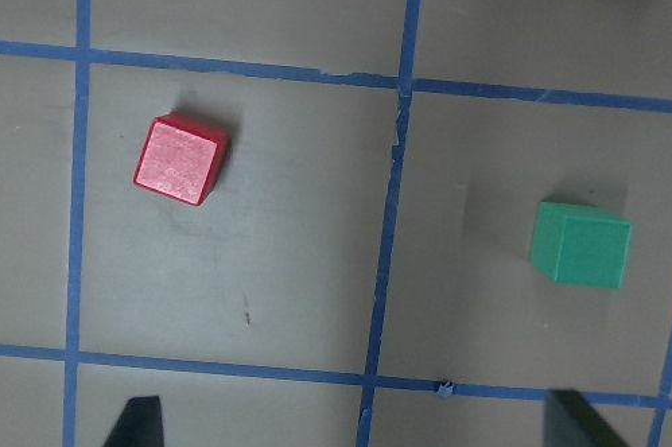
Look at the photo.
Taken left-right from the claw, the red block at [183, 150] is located 93 mm to the left.
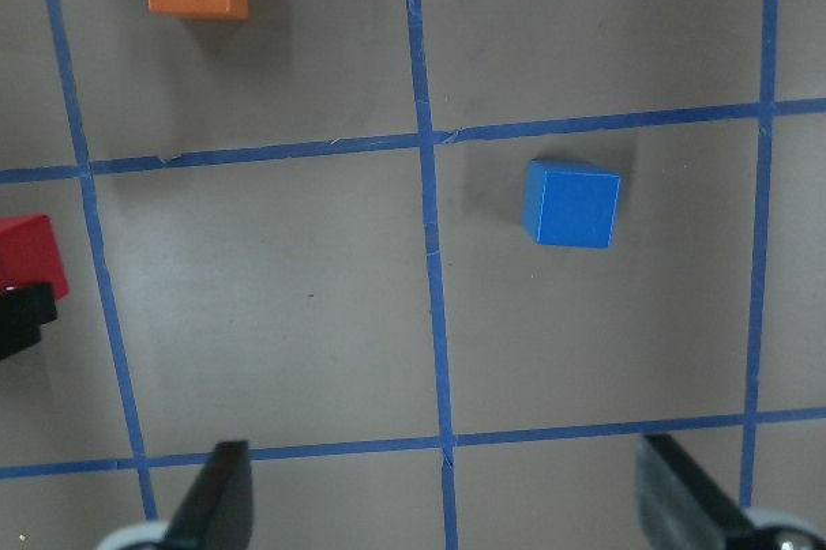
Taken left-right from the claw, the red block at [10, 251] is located 226 mm to the left.
